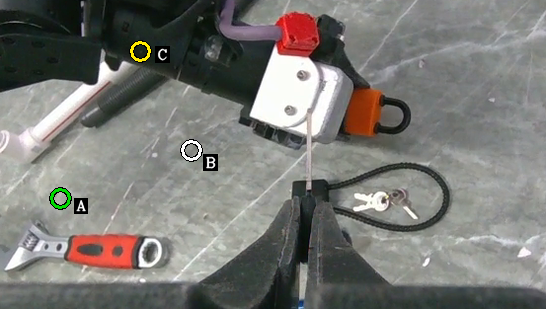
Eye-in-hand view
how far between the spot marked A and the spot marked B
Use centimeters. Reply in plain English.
I get 19.5 centimeters.

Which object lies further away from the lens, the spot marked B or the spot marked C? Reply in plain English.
That's the spot marked B.

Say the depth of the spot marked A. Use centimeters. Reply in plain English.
Its depth is about 56.7 centimeters.

